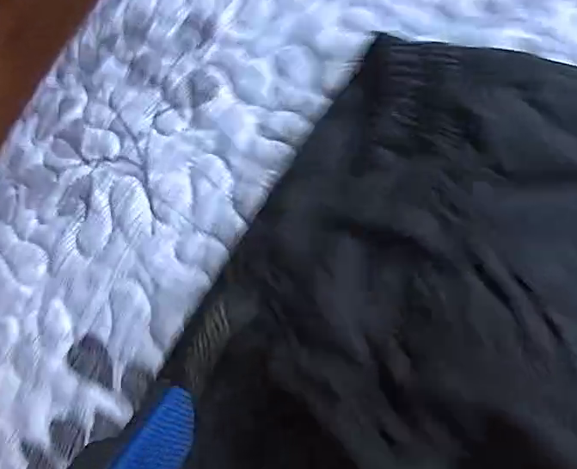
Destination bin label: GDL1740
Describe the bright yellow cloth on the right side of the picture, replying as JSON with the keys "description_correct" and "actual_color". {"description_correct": false, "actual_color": "black"}
Work out how far the pale purple quilted bed cover at x=128, y=127 is from the camera's viewpoint. Use centimetres. 26.1
Who's farther from the camera here, pixel x=193, y=205 or pixel x=342, y=280? pixel x=193, y=205
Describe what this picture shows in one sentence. A piece of black fabric with a gathered edge, likely a garment, lies on a pale quilted cover with a greyish-purple pattern, with part of a bright blue object at the bottom left.
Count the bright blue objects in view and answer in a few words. Just one
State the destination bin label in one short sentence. The destination bin label is GDL1740.
